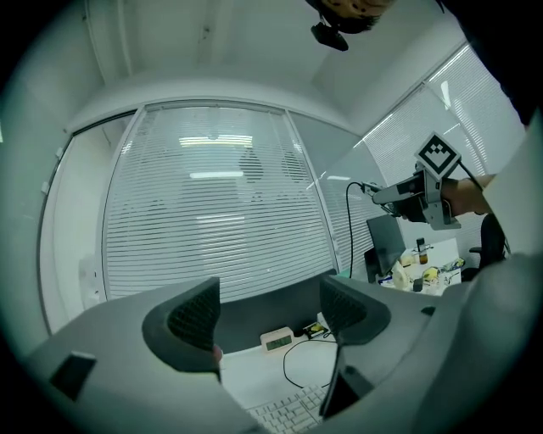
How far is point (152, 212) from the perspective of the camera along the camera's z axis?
493 mm

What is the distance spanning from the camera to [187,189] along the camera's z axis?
58.6 cm

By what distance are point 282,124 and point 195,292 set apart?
1289 mm

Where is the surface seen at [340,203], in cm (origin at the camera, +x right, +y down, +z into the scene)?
(53.0, -10.0, 92.2)

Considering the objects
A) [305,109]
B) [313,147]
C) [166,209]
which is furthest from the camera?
[305,109]

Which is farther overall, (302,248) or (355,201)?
(355,201)

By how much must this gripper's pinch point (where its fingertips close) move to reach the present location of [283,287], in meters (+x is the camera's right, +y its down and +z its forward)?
(0.047, 0.285, 0.446)

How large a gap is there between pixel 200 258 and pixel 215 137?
0.742 m

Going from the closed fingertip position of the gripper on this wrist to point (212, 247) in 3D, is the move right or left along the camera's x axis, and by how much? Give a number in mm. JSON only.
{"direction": "left", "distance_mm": 283}

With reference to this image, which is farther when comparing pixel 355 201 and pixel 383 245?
pixel 355 201

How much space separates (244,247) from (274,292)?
0.829 ft

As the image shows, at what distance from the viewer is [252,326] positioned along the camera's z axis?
1.489 feet

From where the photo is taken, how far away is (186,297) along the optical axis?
0.166ft

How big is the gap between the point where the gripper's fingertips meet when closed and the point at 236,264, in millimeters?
520

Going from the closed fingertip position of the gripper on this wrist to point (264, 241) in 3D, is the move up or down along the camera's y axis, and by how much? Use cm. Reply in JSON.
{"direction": "down", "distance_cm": 7.6}

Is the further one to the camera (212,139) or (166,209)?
(212,139)

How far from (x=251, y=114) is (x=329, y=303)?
4.182ft

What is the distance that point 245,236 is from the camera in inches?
24.47

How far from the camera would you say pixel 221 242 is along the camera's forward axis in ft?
1.885

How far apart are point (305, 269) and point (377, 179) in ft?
4.910

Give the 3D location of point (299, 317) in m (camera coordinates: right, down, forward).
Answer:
(0.138, 0.506, 0.533)

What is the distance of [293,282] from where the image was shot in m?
0.631

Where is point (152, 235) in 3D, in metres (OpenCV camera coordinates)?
(-0.557, 0.090, 0.467)

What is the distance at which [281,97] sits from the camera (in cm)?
111.8

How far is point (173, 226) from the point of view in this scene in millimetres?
516

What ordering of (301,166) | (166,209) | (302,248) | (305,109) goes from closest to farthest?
1. (166,209)
2. (302,248)
3. (301,166)
4. (305,109)

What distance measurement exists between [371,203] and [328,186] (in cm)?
58.9
